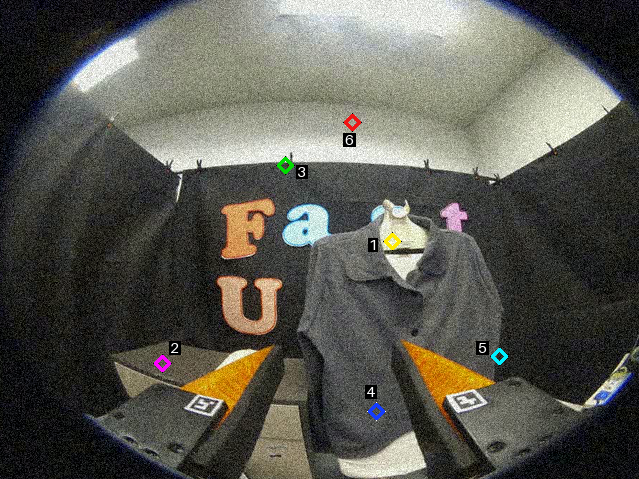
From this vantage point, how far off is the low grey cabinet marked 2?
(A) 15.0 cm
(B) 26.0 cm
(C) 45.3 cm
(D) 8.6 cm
(C)

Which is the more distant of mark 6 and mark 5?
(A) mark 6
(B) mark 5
(A)

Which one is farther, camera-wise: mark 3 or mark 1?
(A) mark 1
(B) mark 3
(B)

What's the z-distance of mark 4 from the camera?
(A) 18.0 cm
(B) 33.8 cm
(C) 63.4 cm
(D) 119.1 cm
(B)

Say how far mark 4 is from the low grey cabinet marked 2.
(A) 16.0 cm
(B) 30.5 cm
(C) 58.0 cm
(C)

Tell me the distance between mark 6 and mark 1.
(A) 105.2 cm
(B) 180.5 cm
(B)

